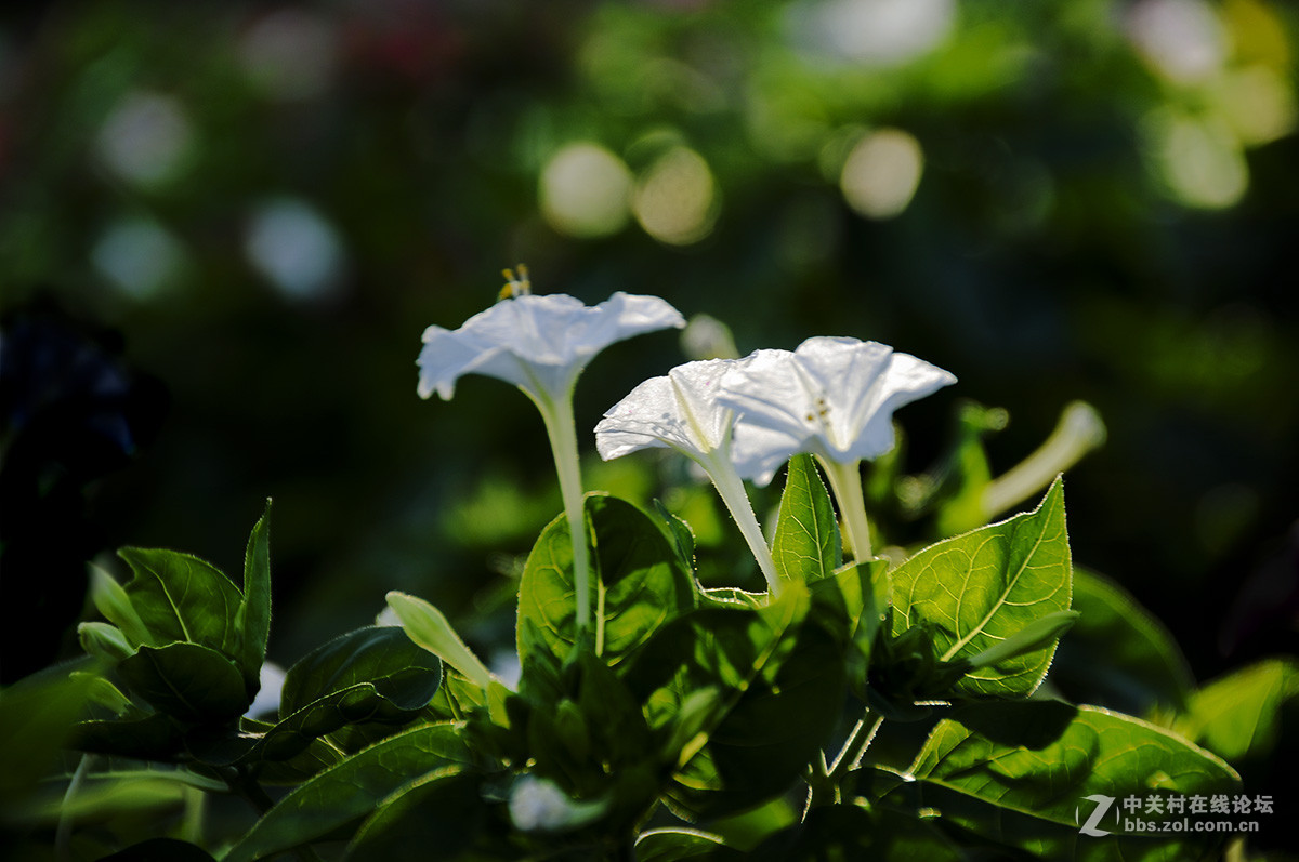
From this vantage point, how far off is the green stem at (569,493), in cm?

17.8

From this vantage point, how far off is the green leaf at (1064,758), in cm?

17.5

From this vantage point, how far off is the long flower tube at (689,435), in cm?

18.7

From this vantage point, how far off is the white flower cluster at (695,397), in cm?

18.4

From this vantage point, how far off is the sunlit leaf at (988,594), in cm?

17.7

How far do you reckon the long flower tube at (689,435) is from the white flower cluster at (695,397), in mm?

6

